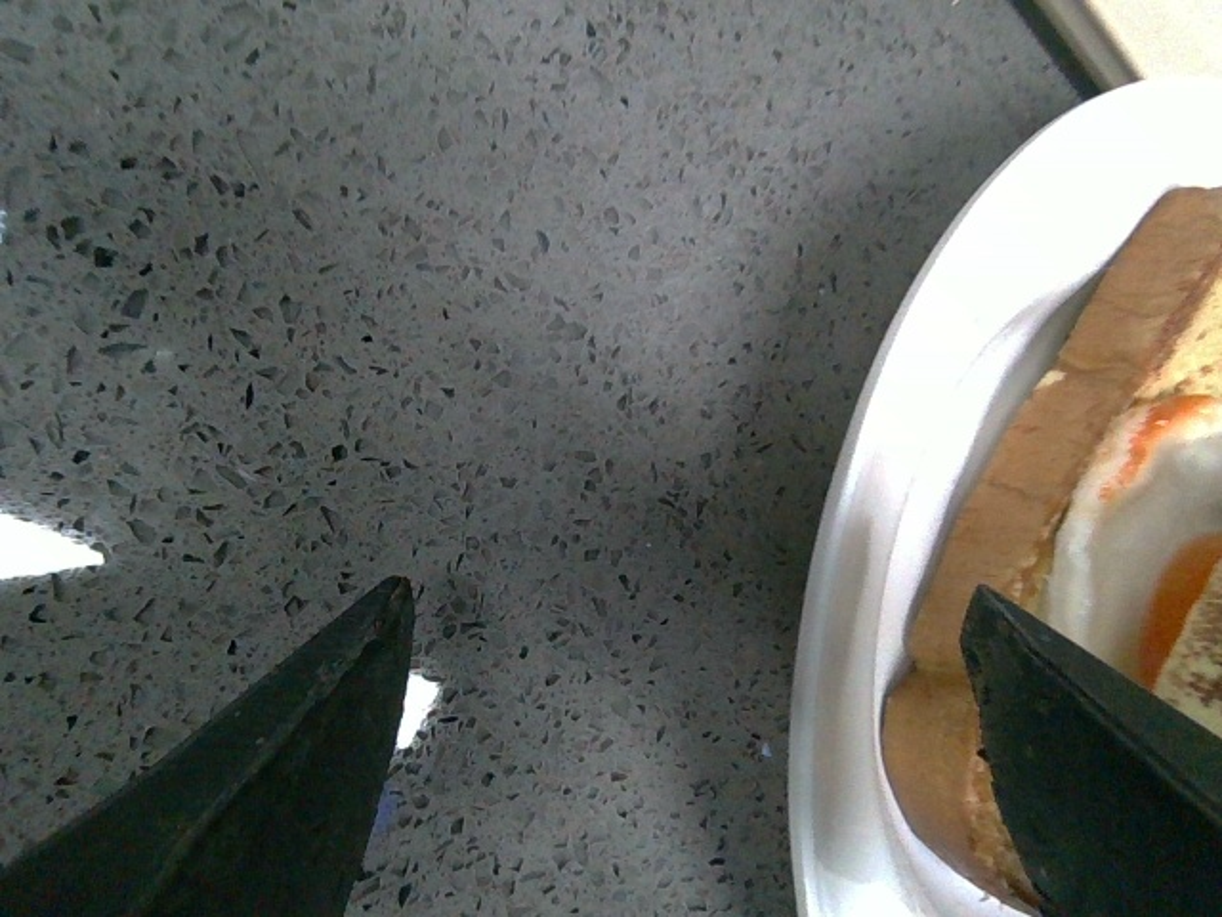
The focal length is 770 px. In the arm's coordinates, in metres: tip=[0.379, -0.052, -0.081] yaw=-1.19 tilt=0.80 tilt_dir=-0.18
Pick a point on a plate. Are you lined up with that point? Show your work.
Plate: at (990, 306)
Going straight down, the gripper lands at: (596, 619)
Gap right in the picture ≈ 0.057 m
Gap up in the picture ≈ 0.053 m
Picture right, in the arm's axes = (cos(yaw), sin(yaw)) = (cos(-1.19), sin(-1.19)) = (0.372, -0.928)
Picture up, in the arm's axes = (-sin(yaw), cos(yaw)) = (0.928, 0.372)
Move = gap right × picture right + gap up × picture up = 0.057 × (0.372, -0.928) + 0.053 × (0.928, 0.372) = (0.070, -0.033) m
Target = tip + move = (0.379, -0.052) + (0.070, -0.033) = (0.449, -0.085) m
Length of the move = √(0.070² + (-0.033)²) = 0.077 m
Lined up (within 0.02 m)? 0.077 ≥ 0.02, so no
